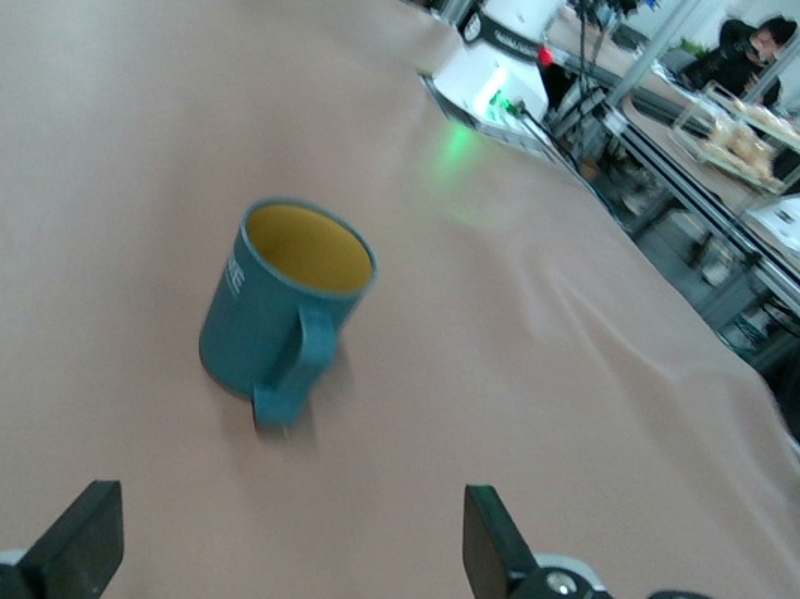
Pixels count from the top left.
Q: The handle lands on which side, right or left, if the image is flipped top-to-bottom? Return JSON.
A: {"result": "left"}
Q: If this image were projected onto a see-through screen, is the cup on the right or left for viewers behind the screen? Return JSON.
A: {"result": "right"}
